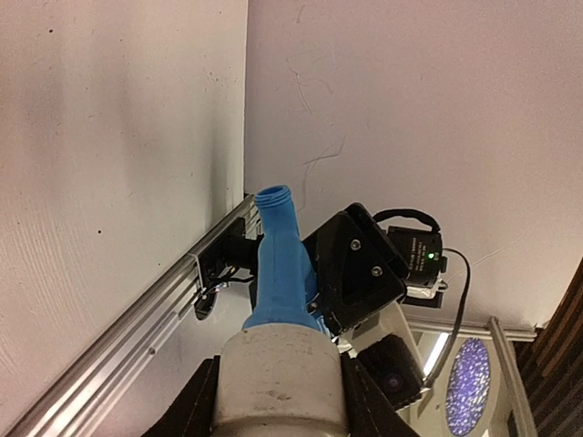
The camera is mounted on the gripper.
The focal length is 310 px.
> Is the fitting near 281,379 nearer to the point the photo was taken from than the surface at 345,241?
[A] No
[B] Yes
B
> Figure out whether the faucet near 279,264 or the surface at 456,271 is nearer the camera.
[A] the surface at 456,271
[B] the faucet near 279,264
B
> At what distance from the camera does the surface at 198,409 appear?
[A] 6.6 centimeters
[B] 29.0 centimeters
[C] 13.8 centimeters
A
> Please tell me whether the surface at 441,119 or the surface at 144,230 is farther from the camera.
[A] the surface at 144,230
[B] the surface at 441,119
B
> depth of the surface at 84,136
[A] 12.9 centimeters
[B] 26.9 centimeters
B
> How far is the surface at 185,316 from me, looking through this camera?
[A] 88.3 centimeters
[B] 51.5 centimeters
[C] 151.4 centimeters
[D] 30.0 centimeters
B
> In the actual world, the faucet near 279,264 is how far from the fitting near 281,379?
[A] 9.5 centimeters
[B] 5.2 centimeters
B
